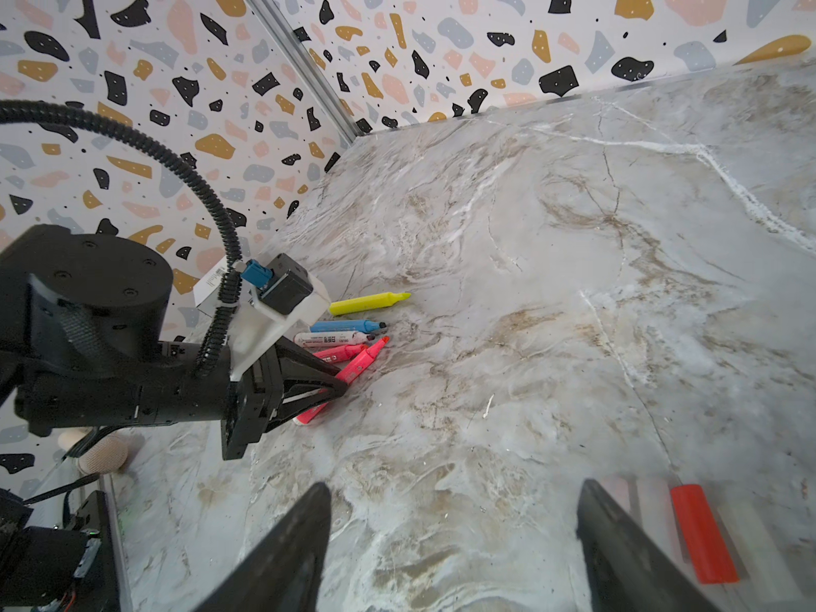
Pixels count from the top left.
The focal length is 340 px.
Q1. Before I pick it up, is the red cap wider than 0.035 m?
A1. No.

Q2. distance from camera to the red cap? In m, please. Digits only.
A2. 0.165

Q3. I'd like the distance from the camera to the table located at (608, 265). In m, please. Digits only.
A3. 0.291

